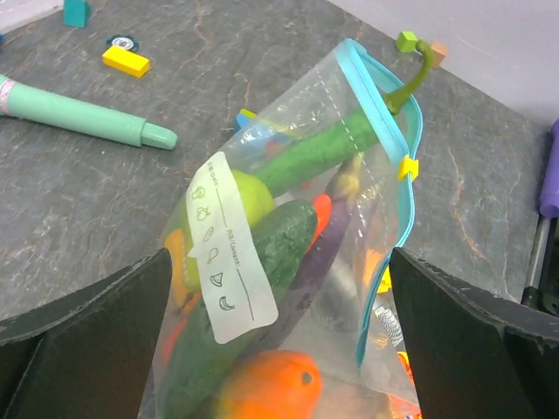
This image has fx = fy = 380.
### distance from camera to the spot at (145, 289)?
Roughly 12.0 cm

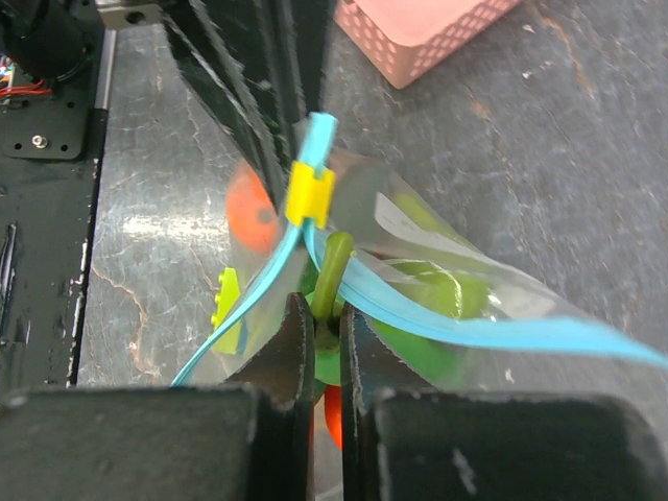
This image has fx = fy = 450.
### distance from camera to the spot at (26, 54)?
Roughly 35.1 cm

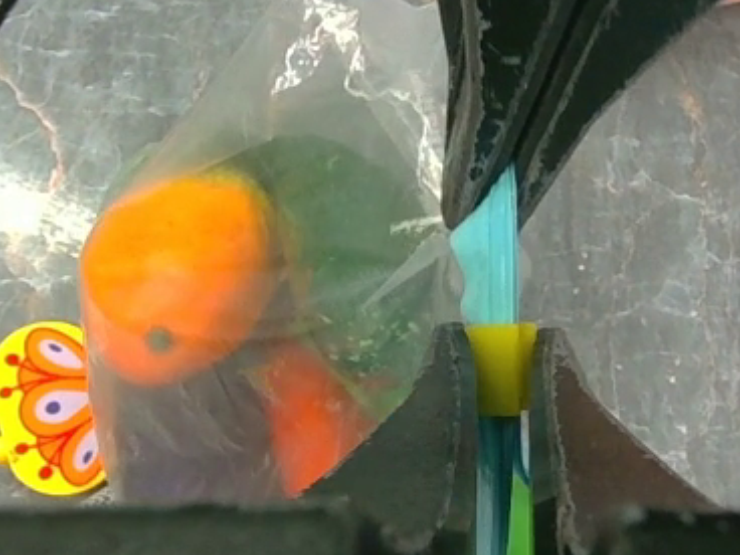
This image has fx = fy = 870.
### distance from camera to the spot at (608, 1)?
Roughly 10.6 cm

